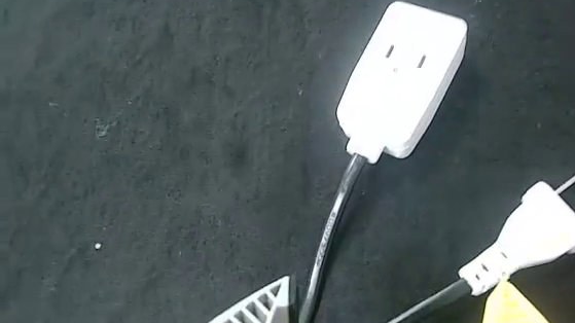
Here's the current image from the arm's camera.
Not the length, the width: how wide is the white plug seen at column 405, row 69?
3.2 centimeters
Estimate depth: the white plug seen at column 405, row 69.
16.0 centimeters
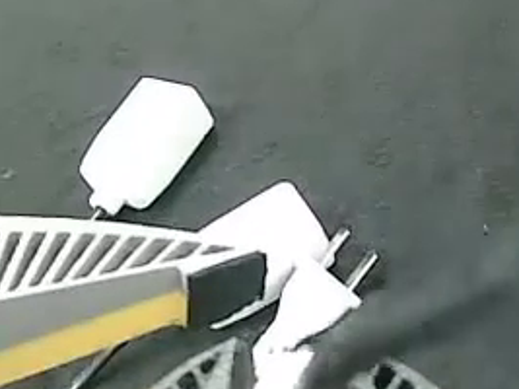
Not the length, the width: how wide is the plug seen at column 154, row 131?
3.4 centimeters
Estimate depth: the plug seen at column 154, row 131.
33.0 centimeters
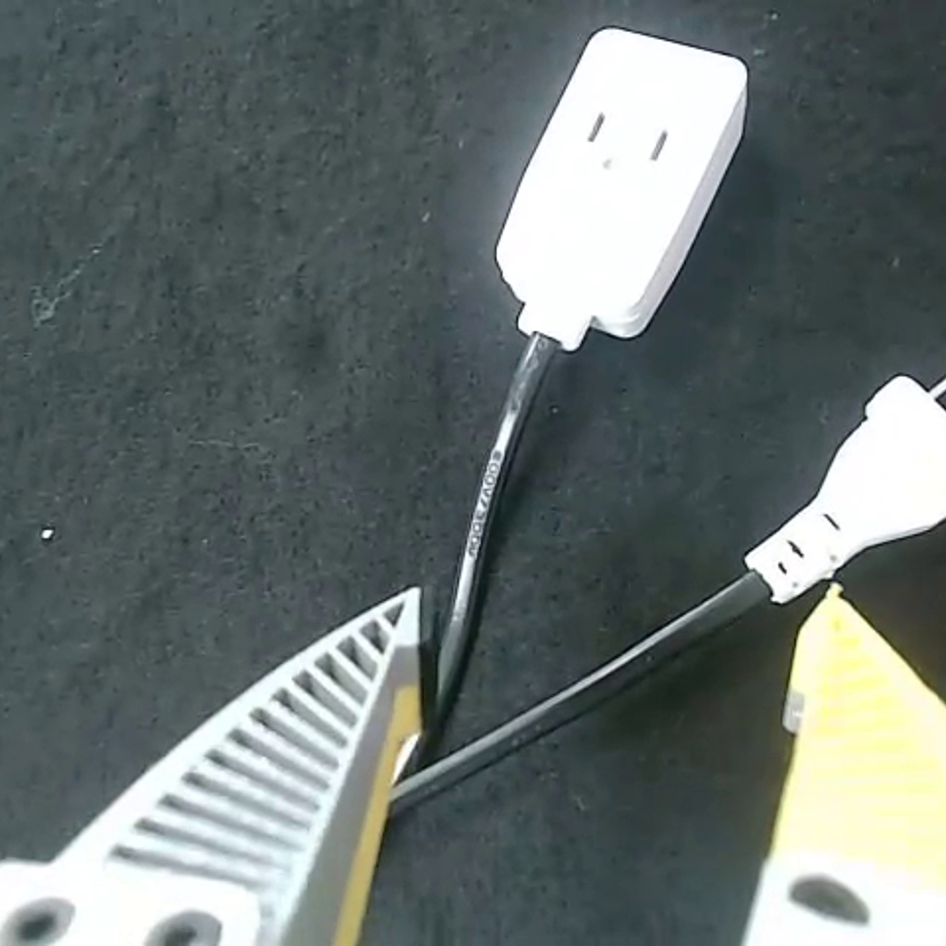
Estimate depth: the white plug seen at column 639, row 142.
15.5 centimeters
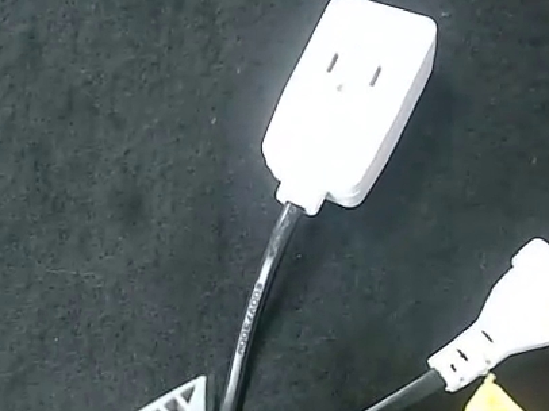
Estimate depth: the white plug seen at column 353, row 91.
15.5 centimeters
